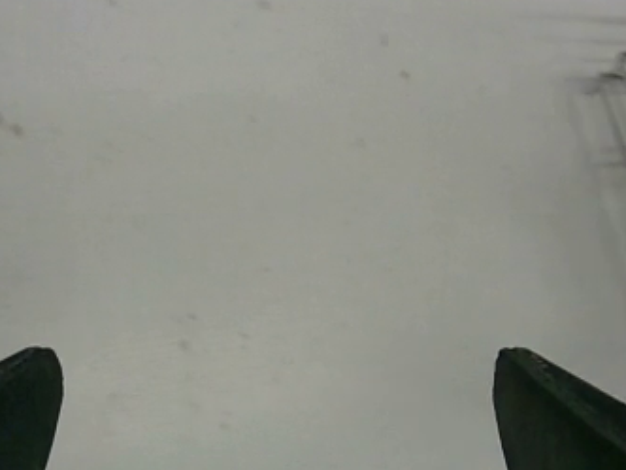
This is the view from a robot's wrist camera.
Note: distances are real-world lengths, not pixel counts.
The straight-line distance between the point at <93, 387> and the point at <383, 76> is 28cm.
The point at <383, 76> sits 49cm from the camera.
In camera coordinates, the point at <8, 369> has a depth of 13cm.
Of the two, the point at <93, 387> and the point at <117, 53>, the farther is the point at <117, 53>.
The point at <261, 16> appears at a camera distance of 46cm.
